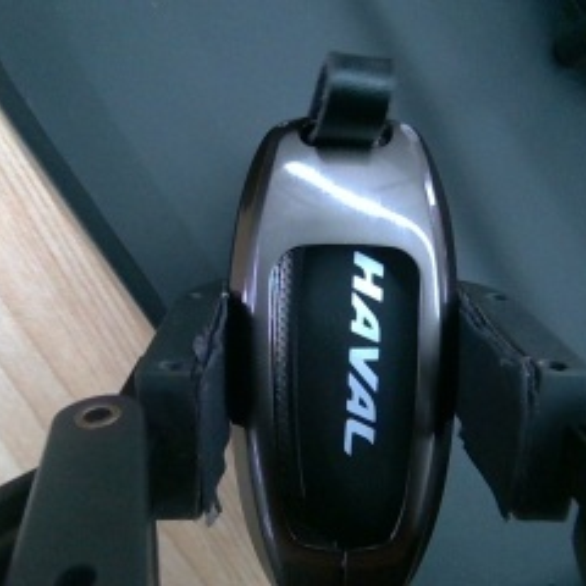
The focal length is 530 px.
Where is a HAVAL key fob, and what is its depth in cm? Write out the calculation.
Position in the image: (340, 365)
Opposite edges: (233, 318), (450, 318)
Size in the image = 450 - 233 = 217 px
Real size: about 3.7 cm
Distance = focal length * real size / size in the image = 530 * 3.7 / 217 = 9.0 cm
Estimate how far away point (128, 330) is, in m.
0.144
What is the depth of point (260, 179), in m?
0.089
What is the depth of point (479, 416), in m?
0.084
